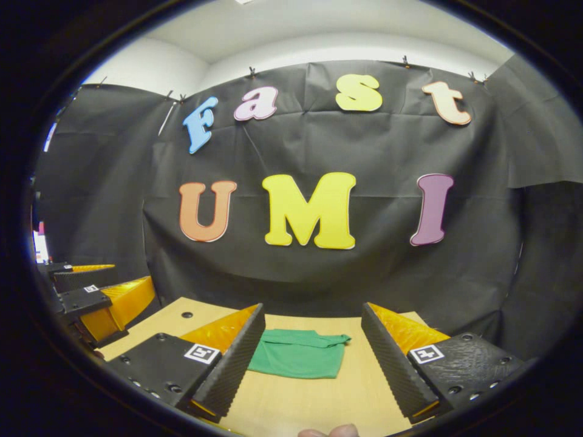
(1) Estimate the camera's range to the black cloth wall at (318, 279).
Solution: 719 millimeters
(2) Estimate the camera's range to point (197, 243).
Solution: 830 millimeters
(3) Estimate the camera's range to point (396, 140).
Solution: 629 millimeters
(4) Estimate the camera's range to point (320, 147).
Solution: 713 millimeters
